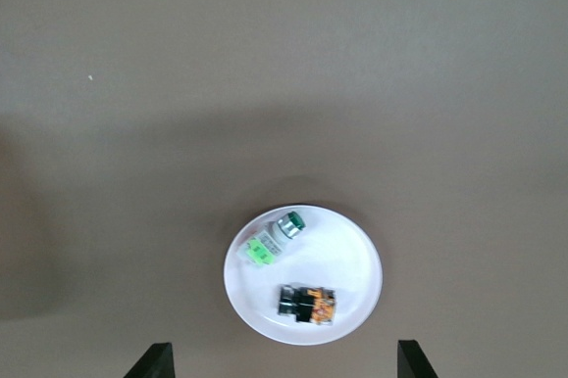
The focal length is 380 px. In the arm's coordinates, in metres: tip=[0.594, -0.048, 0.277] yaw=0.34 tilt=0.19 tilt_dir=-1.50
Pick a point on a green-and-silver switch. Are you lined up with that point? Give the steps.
Green-and-silver switch: pixel (269, 240)
Spot straight below the gripper: (310, 188)
Offset right in the picture ≈ -0.046 m
Offset up in the picture ≈ -0.051 m
Picture right, in the arm's axes = (cos(yaw), sin(yaw)) = (cos(0.34), sin(0.34)) = (0.943, 0.333)
Picture up, in the arm's axes = (-sin(yaw), cos(yaw)) = (-0.333, 0.943)
Move = offset right × picture right + offset up × picture up = -0.046 × (0.943, 0.333) + (-0.051) × (-0.333, 0.943) = (-0.026, -0.063) m
Goal = tip + move = (0.594, -0.048) + (-0.026, -0.063) = (0.568, -0.111) m
Length of the move = √((-0.026)² + (-0.063)²) = 0.068 m
Lined up (within 0.02 m)? 0.068 ≥ 0.02, so no
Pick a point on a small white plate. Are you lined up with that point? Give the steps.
Small white plate: pixel (356, 268)
Spot straight below the gripper: (310, 188)
Offset right in the picture ≈ 0.054 m
Offset up in the picture ≈ -0.099 m
Picture right, in the arm's axes = (cos(yaw), sin(yaw)) = (cos(0.34), sin(0.34)) = (0.943, 0.333)
Picture up, in the arm's axes = (-sin(yaw), cos(yaw)) = (-0.333, 0.943)
Move = offset right × picture right + offset up × picture up = 0.054 × (0.943, 0.333) + (-0.099) × (-0.333, 0.943) = (0.084, -0.075) m
Goal = tip + move = (0.594, -0.048) + (0.084, -0.075) = (0.678, -0.123) m
Length of the move = √(0.084² + (-0.075)²) = 0.113 m
Lined up (within 0.02 m)? 0.113 ≥ 0.02, so no
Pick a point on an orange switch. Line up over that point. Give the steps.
Orange switch: pixel (308, 305)
Spot straight below the gripper: (310, 188)
Offset right in the picture ≈ -0.003 m
Offset up in the picture ≈ -0.132 m
Picture right, in the arm's axes = (cos(yaw), sin(yaw)) = (cos(0.34), sin(0.34)) = (0.943, 0.333)
Picture up, in the arm's axes = (-sin(yaw), cos(yaw)) = (-0.333, 0.943)
Move = offset right × picture right + offset up × picture up = -0.003 × (0.943, 0.333) + (-0.132) × (-0.333, 0.943) = (0.041, -0.125) m
Goal = tip + move = (0.594, -0.048) + (0.041, -0.125) = (0.635, -0.173) m
Length of the move = √(0.041² + (-0.125)²) = 0.132 m
Lined up before the move (within 0.02 m)? 0.132 ≥ 0.02, so no
